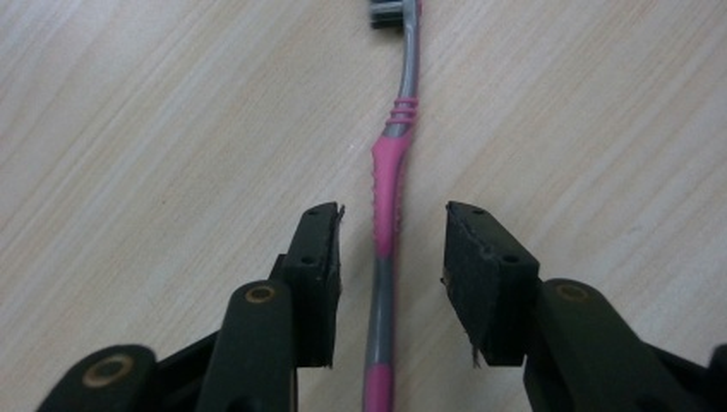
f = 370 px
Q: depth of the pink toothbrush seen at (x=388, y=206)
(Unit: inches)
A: Maybe 4.7 inches.
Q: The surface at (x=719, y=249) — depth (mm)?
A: Approximately 111 millimeters.
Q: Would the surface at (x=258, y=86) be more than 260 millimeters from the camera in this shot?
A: no
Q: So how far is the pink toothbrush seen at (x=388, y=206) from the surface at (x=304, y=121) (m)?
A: Straight line: 0.043 meters.
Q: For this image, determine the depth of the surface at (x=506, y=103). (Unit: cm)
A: Its depth is about 12.3 centimeters.
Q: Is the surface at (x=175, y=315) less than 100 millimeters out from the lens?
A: no
